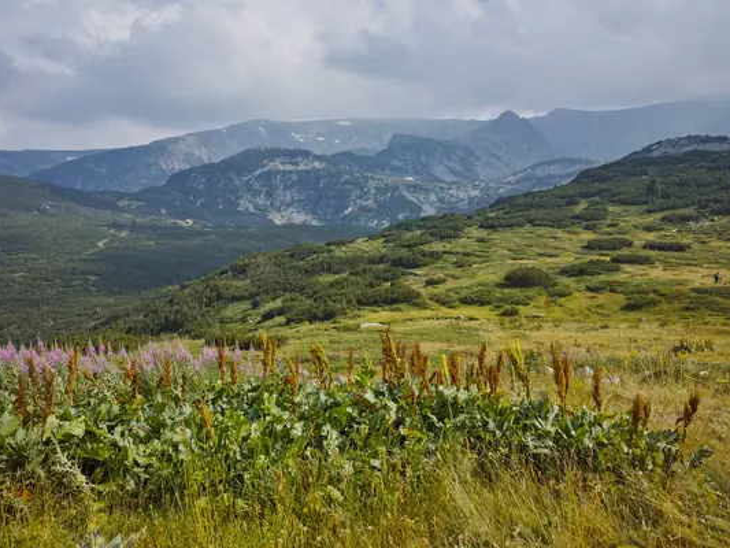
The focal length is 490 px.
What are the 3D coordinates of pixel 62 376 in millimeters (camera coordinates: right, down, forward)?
(-4789, 1616, 7705)

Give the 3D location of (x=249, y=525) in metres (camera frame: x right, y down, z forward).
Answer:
(-0.78, 1.71, 3.32)

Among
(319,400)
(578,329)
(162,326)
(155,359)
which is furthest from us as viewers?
(162,326)

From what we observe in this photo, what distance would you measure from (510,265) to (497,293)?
13.2m

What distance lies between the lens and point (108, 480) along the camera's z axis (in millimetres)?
3721

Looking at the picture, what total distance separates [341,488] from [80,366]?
565cm

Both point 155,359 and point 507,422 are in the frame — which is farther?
point 155,359

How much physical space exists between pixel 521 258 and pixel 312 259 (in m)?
27.1

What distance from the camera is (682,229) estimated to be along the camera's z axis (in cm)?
6347

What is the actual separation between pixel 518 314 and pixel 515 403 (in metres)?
28.4

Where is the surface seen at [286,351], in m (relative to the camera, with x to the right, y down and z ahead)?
(-3.07, 3.04, 19.17)

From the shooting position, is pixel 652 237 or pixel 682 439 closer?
pixel 682 439

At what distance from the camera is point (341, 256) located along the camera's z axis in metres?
63.4

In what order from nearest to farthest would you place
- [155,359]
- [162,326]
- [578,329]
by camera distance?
[155,359]
[578,329]
[162,326]

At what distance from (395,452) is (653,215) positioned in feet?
269

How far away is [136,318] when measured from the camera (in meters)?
55.9

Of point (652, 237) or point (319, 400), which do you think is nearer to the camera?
point (319, 400)

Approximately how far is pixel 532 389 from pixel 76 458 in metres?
5.83

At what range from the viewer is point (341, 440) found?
4128 mm

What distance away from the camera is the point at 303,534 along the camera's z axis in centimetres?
306

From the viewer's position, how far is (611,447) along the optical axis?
13.2 feet

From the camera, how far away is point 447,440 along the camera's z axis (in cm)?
423

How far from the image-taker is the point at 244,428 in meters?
3.74
